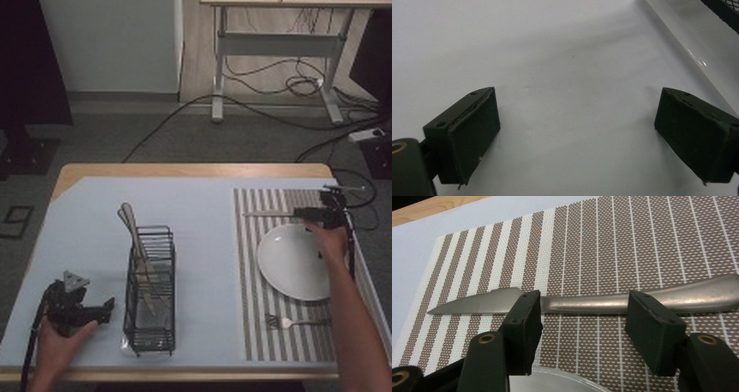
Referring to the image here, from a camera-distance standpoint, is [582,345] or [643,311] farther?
[582,345]

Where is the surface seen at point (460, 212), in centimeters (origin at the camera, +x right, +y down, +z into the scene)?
(-12.8, -9.9, 22.6)

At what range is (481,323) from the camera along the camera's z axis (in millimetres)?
149

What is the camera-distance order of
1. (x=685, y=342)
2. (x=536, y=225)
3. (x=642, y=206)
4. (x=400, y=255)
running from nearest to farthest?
(x=685, y=342) < (x=642, y=206) < (x=536, y=225) < (x=400, y=255)

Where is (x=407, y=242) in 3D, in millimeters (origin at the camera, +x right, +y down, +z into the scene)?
(-207, -67, 245)

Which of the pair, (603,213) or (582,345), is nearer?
(582,345)

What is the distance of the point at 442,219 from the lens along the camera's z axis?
234 mm

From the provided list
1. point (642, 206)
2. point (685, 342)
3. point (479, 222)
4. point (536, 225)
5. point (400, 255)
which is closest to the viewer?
point (685, 342)

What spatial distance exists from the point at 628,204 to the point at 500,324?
13.3 centimetres

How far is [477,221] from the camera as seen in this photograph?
0.20m

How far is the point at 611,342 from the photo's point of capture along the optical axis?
110 mm

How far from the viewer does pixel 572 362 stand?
11.3cm

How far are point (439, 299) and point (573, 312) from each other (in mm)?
137

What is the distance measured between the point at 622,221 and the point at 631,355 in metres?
0.10

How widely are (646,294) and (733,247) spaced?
0.07m

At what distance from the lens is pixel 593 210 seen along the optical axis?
0.15m

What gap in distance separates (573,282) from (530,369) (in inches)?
2.82

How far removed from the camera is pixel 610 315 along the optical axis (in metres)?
0.12

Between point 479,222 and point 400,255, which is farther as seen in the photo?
point 400,255

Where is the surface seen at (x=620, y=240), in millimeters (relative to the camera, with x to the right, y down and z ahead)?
(40, -39, 133)

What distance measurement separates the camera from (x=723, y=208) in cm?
11.6

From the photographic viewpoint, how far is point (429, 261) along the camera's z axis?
0.684ft

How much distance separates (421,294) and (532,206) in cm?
14.3
